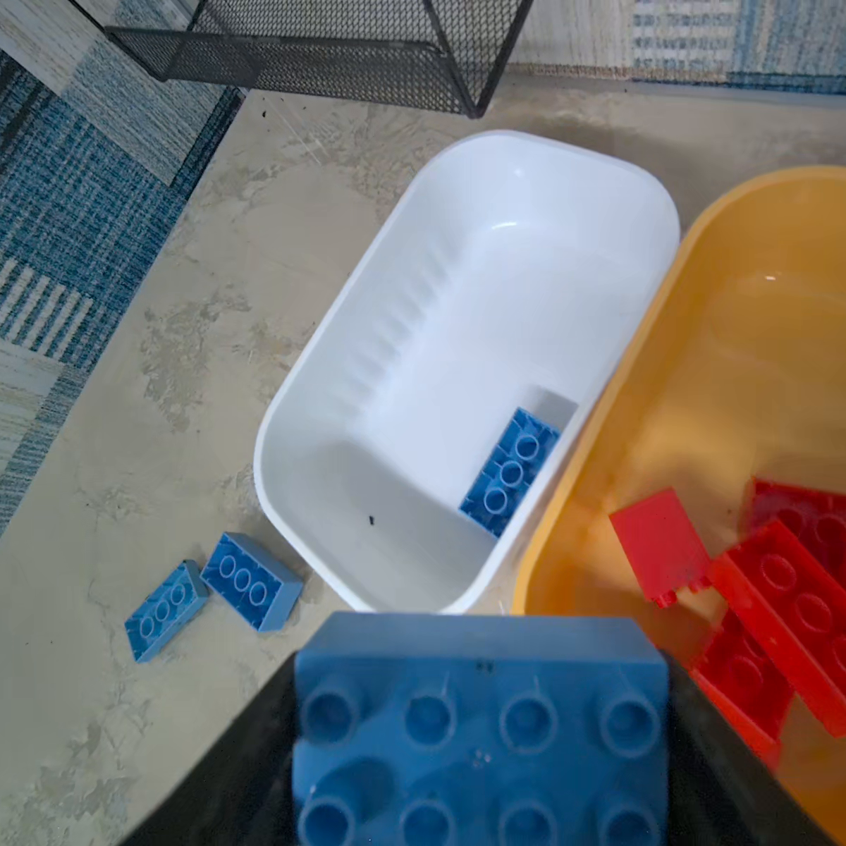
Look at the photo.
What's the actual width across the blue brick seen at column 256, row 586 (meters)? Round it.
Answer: Close to 0.04 m.
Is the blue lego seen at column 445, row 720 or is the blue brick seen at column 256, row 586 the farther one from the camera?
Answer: The blue brick, I'd say.
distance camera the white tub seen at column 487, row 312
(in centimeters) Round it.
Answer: It's about 32 cm away.
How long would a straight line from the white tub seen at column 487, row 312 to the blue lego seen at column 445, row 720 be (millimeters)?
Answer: Estimated: 273 mm.
